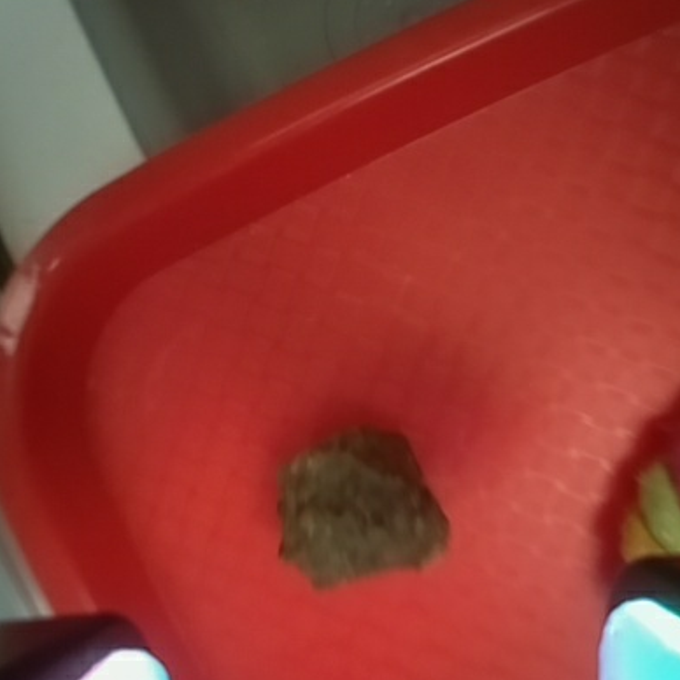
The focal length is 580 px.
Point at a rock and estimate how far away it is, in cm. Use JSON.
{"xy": [361, 507], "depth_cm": 11.2}
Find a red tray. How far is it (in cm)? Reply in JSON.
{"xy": [593, 218], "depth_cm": 12.9}
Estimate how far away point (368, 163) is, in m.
0.130
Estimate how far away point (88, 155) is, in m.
0.137
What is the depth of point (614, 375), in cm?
13.2
